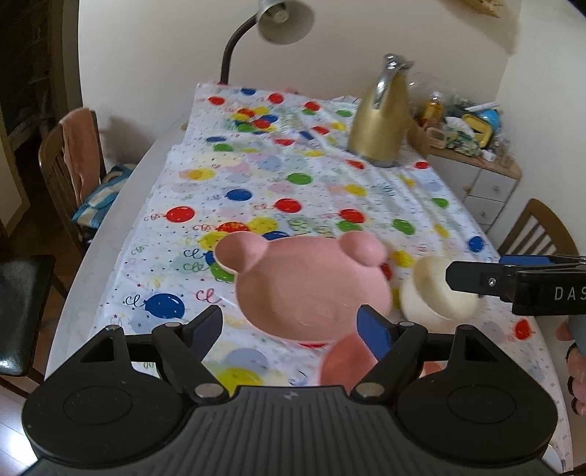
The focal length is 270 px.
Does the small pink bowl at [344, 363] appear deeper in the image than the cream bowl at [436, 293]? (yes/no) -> No.
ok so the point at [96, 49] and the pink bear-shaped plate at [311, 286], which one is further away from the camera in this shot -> The point at [96, 49].
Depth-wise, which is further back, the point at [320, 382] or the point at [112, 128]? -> The point at [112, 128].
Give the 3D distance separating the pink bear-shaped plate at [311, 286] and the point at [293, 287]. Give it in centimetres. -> 2.6 cm.
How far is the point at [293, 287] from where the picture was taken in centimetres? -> 35.5 cm.
